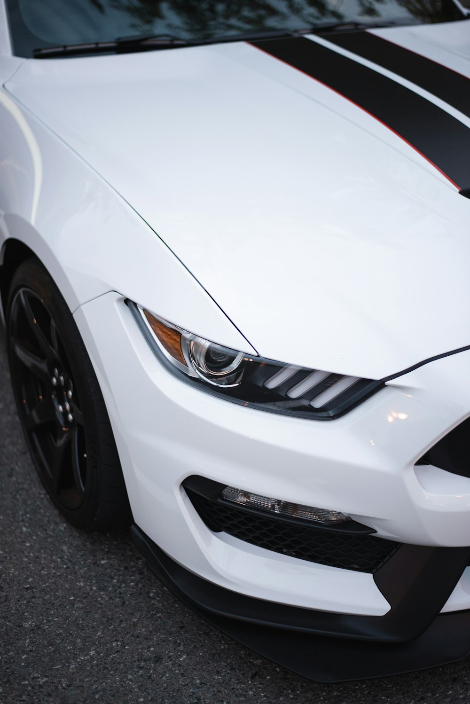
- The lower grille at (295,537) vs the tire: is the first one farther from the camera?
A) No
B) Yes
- A
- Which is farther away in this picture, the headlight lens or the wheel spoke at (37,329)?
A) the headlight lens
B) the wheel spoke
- B
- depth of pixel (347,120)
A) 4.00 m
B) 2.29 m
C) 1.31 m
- B
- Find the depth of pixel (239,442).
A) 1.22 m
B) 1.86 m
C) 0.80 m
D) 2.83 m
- B
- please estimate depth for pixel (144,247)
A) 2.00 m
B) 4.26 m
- A
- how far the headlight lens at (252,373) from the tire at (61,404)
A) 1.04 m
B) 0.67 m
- B
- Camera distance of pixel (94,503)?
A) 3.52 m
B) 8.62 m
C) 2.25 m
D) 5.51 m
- C
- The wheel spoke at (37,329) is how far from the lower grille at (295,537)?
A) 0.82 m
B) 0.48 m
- A
